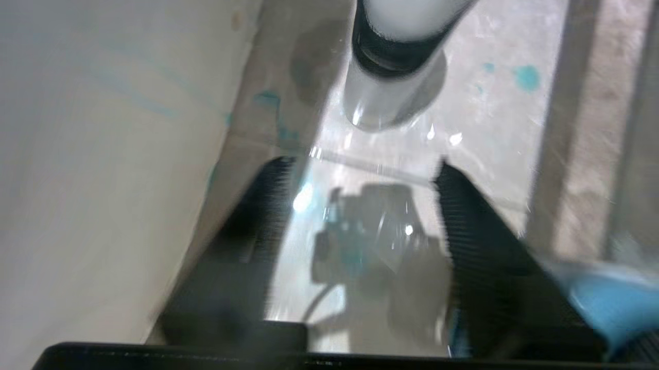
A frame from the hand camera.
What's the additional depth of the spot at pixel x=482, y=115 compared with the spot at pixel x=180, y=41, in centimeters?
9.2 centimeters

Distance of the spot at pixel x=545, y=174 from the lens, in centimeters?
31.9 centimeters

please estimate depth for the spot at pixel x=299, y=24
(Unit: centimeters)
35.1 centimeters

